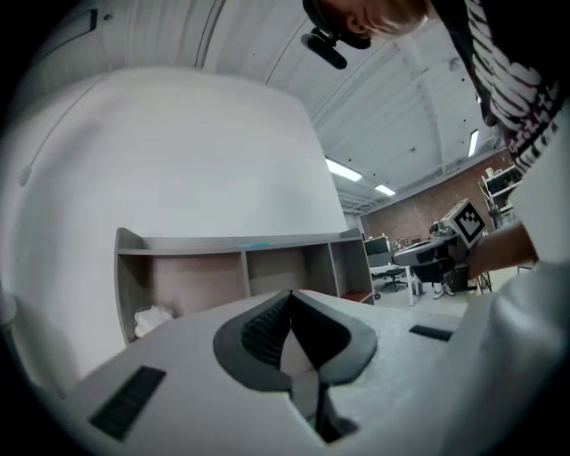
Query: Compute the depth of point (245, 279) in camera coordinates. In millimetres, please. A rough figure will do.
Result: About 304 millimeters from the camera.
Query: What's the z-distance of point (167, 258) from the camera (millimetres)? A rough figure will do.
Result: 320 millimeters.
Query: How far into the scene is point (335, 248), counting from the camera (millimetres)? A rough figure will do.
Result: Depth: 682 millimeters.
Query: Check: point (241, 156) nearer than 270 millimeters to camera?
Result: no
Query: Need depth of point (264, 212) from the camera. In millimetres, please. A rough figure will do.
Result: About 533 millimeters.
